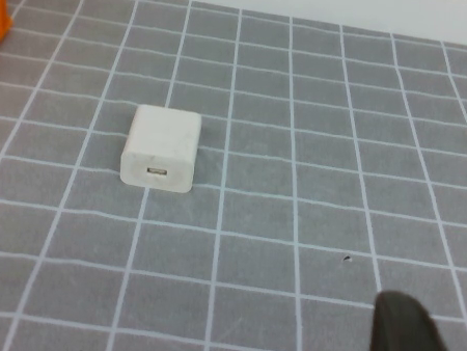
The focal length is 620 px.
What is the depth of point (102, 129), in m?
0.441
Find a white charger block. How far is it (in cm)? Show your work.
Location: (159, 156)
Endpoints: (154, 187), (166, 108)
Apparent size = sqrt((166 - 154)^2 + (187 - 108)^2) = 80 px
True size ≈ 5.4 cm
Depth = focal length * true size / apparent size = 620 * 5.4 / 80 = 41.9 cm
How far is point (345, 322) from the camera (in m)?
0.347
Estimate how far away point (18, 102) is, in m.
0.450
